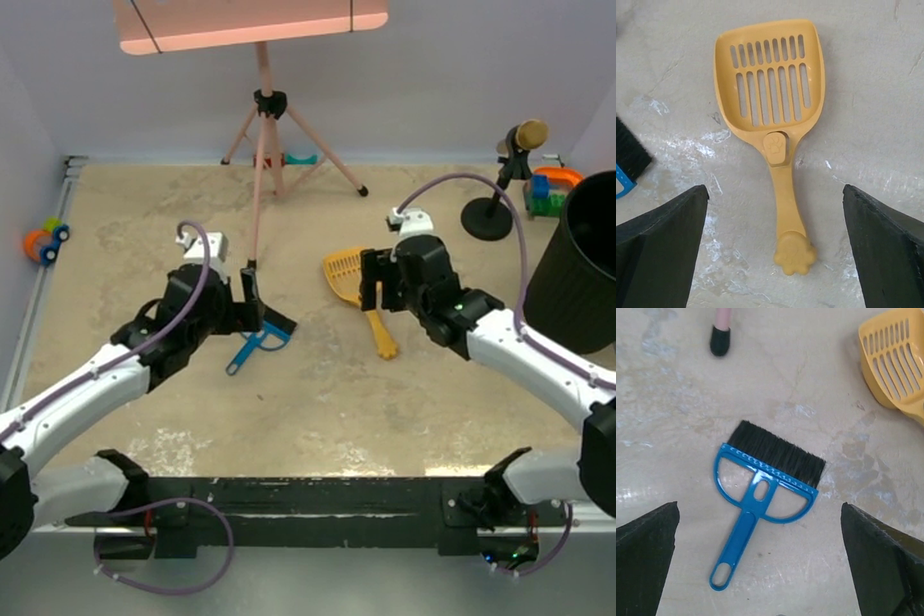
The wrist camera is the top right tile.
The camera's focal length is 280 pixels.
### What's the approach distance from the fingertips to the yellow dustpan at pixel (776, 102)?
roughly 15.7 cm

